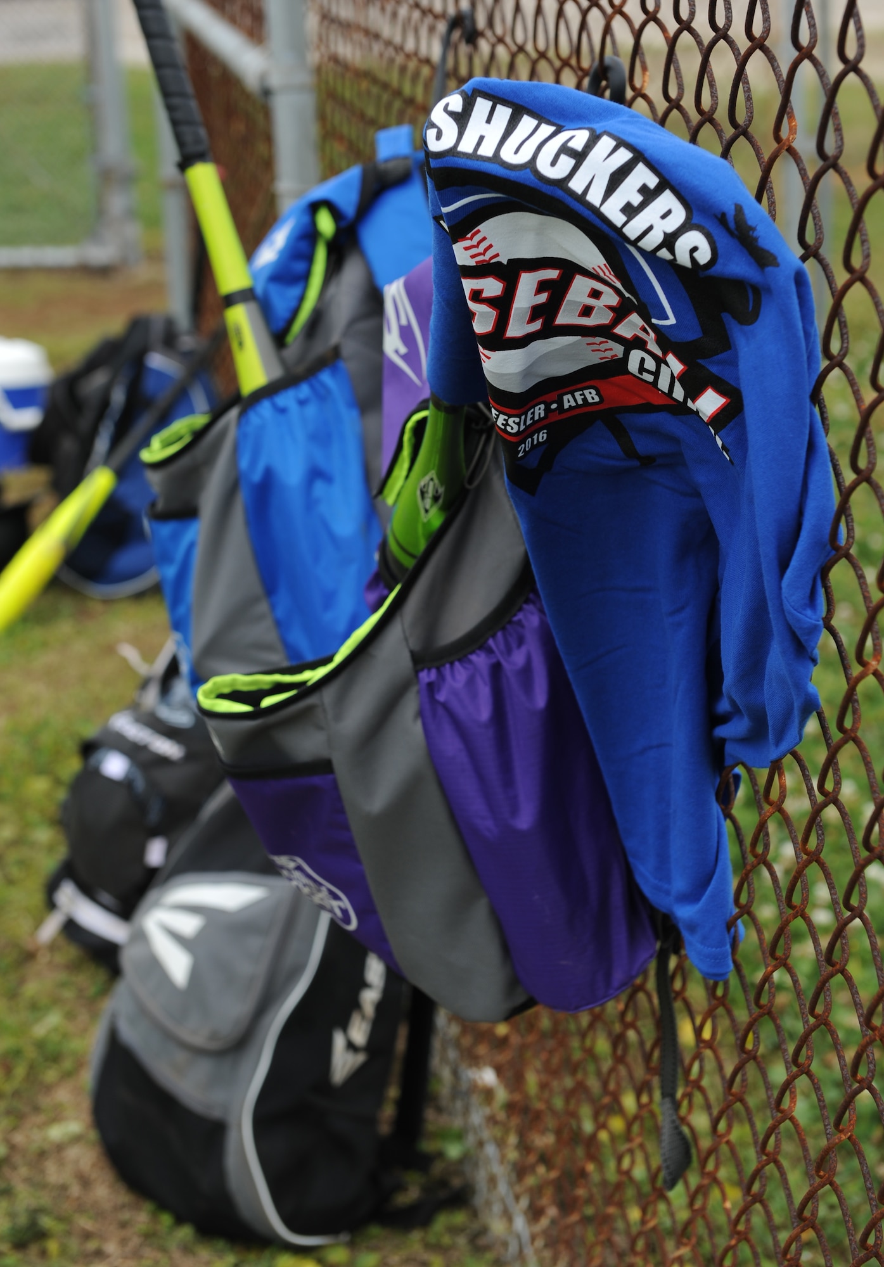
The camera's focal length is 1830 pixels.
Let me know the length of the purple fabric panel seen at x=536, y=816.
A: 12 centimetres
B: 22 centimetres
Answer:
B
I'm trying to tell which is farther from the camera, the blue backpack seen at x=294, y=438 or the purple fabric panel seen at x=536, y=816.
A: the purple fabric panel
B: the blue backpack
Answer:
B
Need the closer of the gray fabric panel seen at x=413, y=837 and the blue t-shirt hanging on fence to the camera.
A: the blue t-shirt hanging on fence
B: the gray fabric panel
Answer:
A
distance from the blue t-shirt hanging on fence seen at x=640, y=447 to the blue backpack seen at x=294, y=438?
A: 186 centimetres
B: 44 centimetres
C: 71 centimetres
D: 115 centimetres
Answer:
B
